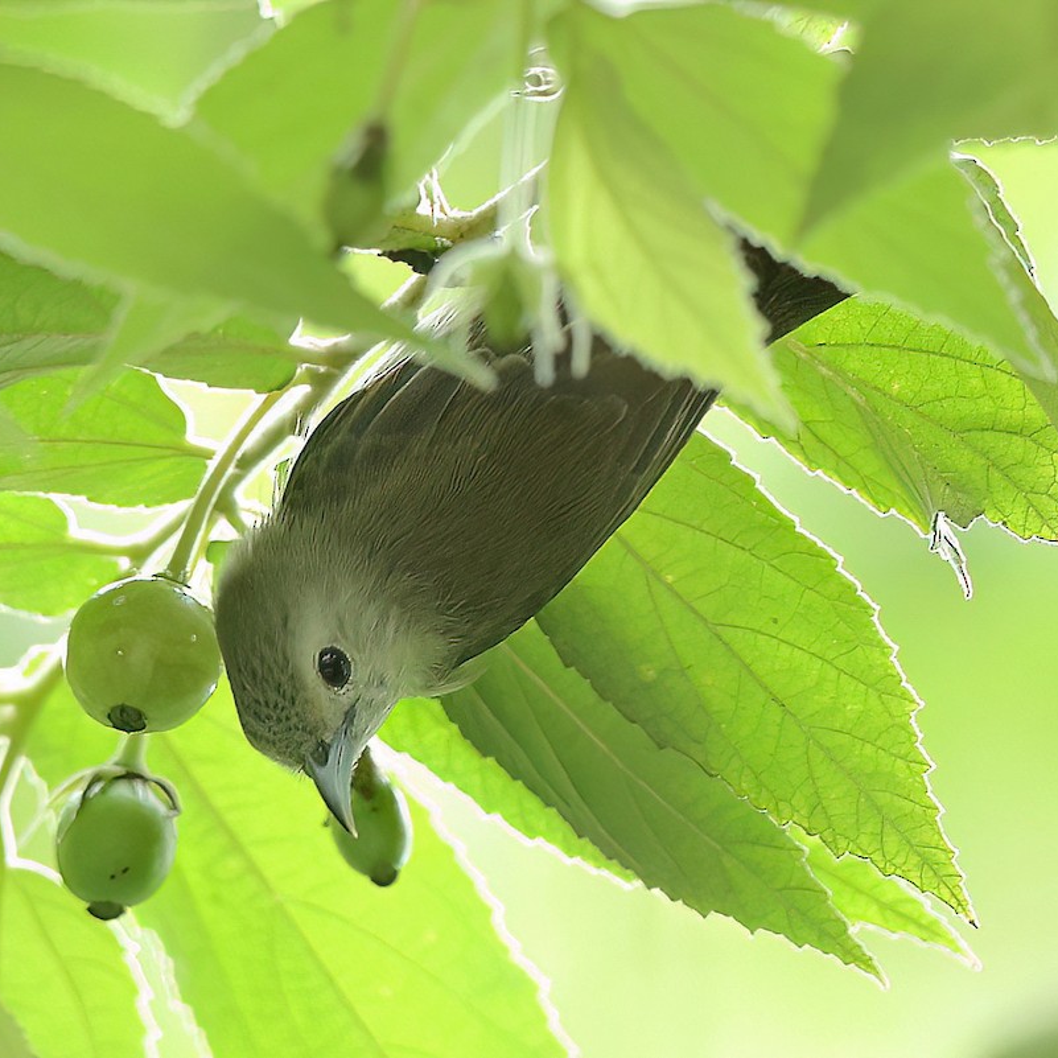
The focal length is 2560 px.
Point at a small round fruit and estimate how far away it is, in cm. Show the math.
Location: (141, 654)
Opposite edges: (111, 725), (172, 581)
Apparent size = √((172 - 111)² + (725 - 581)²) = 156 px
True size ≈ 1.5 cm
Depth = focal length · true size / apparent size = 2560 · 1.5 / 156 = 24.6 cm
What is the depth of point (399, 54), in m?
0.17
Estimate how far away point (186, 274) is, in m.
0.16
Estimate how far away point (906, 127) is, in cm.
15.7
